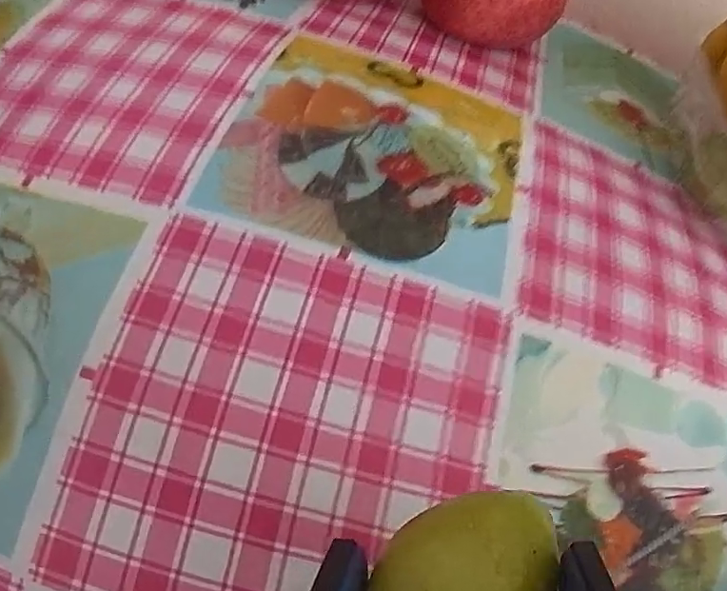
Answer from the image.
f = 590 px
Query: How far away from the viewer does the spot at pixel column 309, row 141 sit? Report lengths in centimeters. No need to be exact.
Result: The depth is 22 cm.
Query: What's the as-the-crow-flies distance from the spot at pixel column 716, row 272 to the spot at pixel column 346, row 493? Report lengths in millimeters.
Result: Estimated: 201 mm.
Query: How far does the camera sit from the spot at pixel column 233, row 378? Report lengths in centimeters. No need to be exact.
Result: It's roughly 17 cm from the lens.
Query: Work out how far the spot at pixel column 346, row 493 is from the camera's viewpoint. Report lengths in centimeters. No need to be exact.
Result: Roughly 16 cm.
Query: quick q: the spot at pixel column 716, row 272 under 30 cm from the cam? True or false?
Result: true
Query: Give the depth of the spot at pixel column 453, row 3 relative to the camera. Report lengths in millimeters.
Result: Maybe 267 mm.
